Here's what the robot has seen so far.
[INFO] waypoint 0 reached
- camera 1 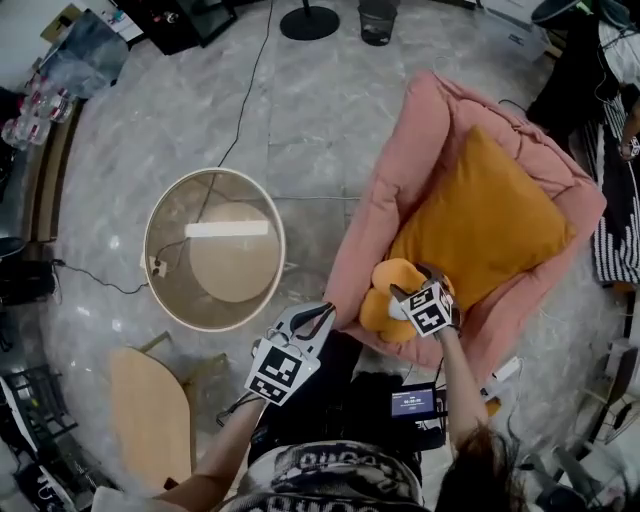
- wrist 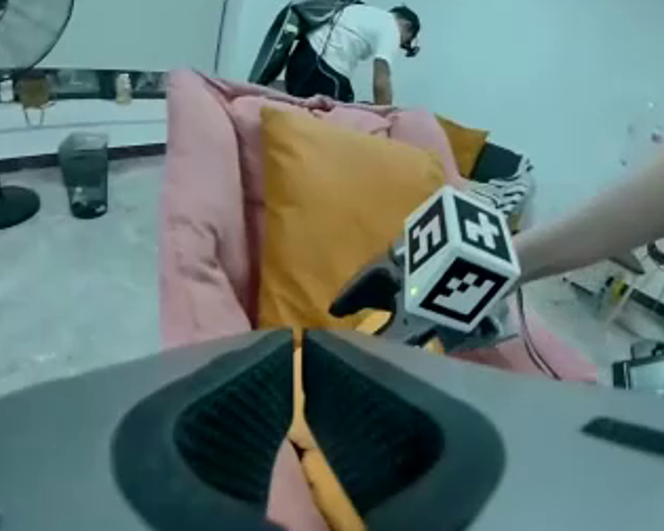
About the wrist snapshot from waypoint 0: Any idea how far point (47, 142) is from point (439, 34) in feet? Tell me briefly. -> 10 ft or so.
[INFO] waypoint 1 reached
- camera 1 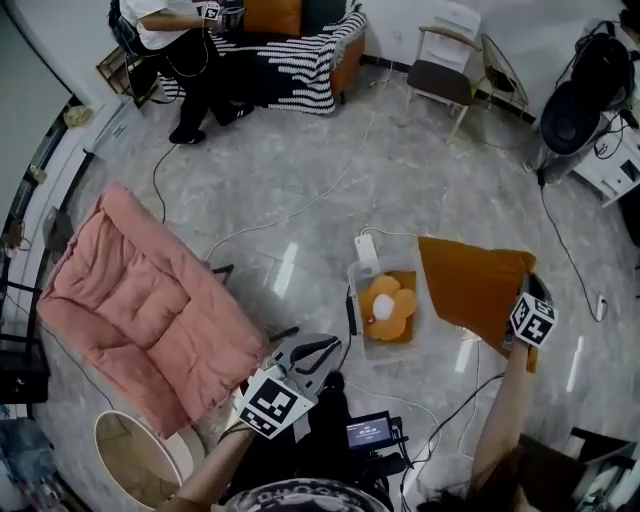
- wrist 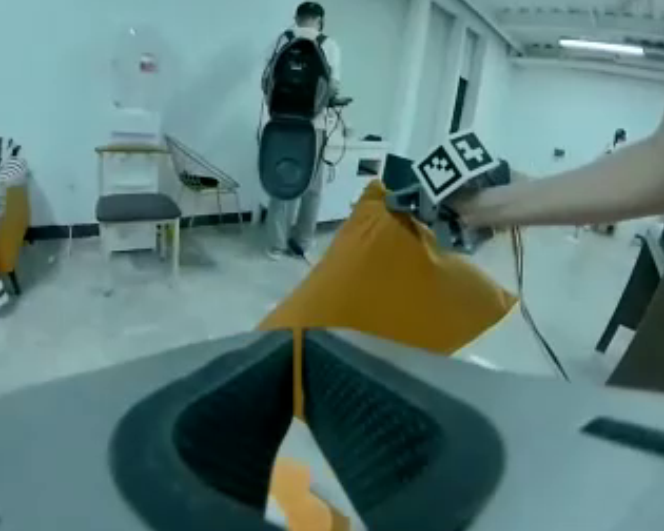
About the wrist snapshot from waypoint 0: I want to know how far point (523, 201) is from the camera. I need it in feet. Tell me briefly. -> The camera is 6 ft from point (523, 201).
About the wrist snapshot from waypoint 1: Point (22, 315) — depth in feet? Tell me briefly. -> I'd say 3 ft.
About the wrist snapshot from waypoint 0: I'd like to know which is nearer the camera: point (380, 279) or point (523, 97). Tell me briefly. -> That would be point (380, 279).
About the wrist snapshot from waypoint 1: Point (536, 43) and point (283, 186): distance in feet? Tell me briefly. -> About 17 ft.
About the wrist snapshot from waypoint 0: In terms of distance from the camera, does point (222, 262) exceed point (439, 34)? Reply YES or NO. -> NO.
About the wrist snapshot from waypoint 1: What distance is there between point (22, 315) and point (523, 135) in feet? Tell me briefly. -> Somewhere around 20 ft.
